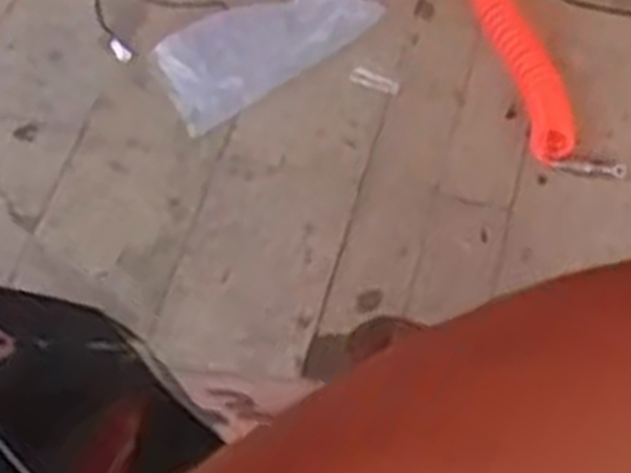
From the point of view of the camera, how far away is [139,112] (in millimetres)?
1642

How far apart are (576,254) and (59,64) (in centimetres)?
72.9

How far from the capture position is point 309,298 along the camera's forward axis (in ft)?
4.920

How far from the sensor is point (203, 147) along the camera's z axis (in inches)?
63.59

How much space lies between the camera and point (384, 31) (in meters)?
1.665

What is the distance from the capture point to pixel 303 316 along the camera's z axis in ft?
4.903

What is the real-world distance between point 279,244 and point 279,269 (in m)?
0.036

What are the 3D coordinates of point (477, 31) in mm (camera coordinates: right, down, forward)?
(210, -267, 1623)

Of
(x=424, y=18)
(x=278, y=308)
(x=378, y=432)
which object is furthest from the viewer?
(x=424, y=18)

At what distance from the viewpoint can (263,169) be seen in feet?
5.254

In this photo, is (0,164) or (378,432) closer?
(378,432)

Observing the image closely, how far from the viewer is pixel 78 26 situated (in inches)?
67.91

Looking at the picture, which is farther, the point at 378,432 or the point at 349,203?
the point at 349,203

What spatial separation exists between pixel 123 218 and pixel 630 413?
135.5cm

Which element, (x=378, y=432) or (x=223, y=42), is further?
(x=223, y=42)

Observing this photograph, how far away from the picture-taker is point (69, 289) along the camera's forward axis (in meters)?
1.514

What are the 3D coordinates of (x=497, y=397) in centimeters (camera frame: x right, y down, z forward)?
(3.6, 3.2, 25.3)

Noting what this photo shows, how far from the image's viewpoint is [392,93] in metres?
1.622

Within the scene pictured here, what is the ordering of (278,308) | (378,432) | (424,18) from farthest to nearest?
1. (424,18)
2. (278,308)
3. (378,432)

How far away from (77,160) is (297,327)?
0.361 metres

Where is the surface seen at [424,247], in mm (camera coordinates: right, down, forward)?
(134, 14, 1553)

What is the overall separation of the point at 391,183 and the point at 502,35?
0.788 ft

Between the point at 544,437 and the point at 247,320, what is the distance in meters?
1.268
